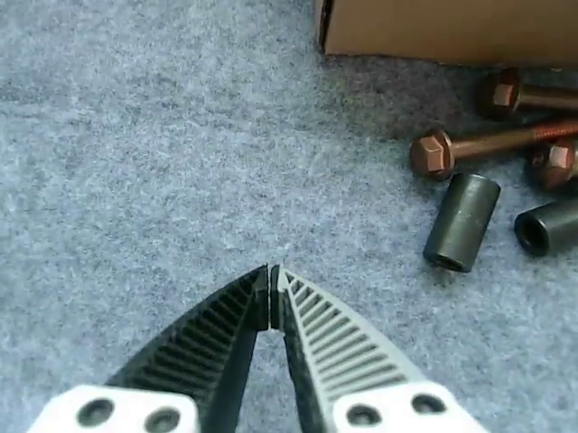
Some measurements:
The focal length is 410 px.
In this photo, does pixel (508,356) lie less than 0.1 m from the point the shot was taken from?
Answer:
no
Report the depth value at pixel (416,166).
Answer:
about 0.152 m
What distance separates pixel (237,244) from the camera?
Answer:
about 0.149 m
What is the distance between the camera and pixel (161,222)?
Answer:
about 0.149 m
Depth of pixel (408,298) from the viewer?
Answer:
about 0.147 m
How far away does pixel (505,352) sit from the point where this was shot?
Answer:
about 0.145 m
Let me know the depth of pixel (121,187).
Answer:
about 0.151 m
